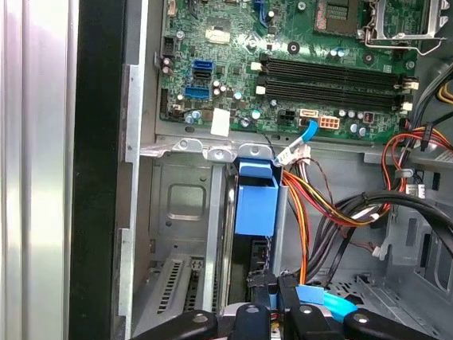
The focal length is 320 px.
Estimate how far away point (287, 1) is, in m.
0.299
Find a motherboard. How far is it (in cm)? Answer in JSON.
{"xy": [267, 49], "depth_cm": 30.0}
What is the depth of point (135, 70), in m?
0.146
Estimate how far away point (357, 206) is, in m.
0.285
